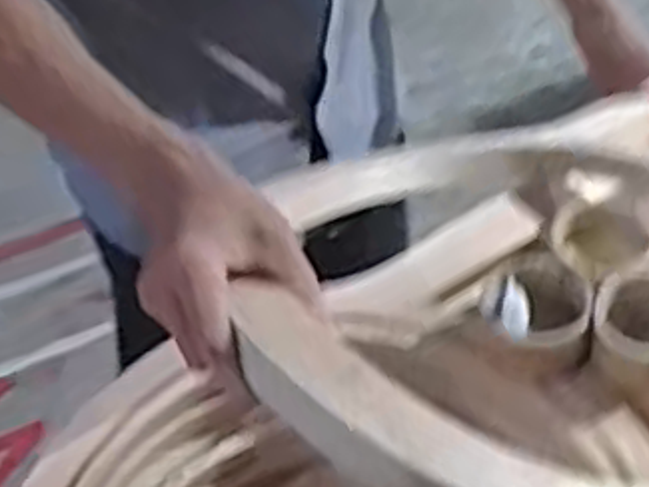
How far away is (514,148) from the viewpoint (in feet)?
3.145

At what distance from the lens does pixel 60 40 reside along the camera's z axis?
0.873 metres

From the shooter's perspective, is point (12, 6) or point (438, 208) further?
point (438, 208)

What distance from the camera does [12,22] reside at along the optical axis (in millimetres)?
837

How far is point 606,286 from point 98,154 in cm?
41.5

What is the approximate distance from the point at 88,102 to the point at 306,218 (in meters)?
0.181

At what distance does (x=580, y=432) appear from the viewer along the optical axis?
784 mm

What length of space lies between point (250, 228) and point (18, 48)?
10.29 inches

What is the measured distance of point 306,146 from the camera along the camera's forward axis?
1090 millimetres

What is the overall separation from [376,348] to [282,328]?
217 millimetres

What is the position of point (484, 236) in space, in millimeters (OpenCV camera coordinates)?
(134, -5, 928)

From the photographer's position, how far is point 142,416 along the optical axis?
0.870 metres

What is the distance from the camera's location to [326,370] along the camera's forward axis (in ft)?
2.142

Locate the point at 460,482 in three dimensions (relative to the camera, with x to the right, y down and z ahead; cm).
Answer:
(7.3, 12.6, 59.4)

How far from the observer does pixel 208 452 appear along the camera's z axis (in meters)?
0.938

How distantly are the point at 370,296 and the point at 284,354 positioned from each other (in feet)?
0.889

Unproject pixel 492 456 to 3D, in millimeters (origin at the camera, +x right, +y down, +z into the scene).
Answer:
(93, 117, 614)

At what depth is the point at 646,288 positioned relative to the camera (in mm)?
815

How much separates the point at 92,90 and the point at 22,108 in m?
0.050
